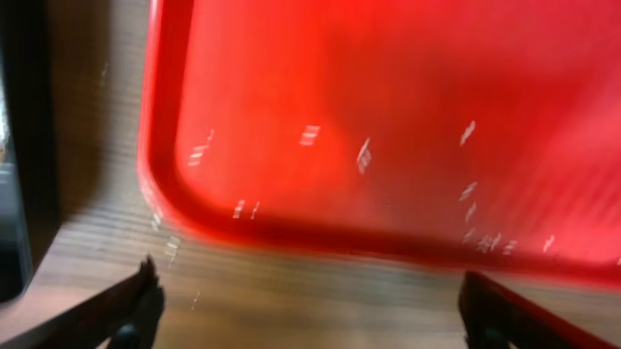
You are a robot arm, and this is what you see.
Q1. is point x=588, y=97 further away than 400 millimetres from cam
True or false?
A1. false

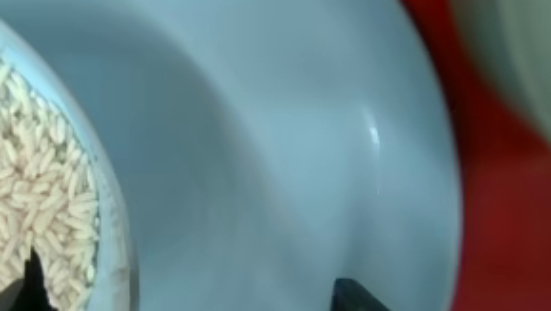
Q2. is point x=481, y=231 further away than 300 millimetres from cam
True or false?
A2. false

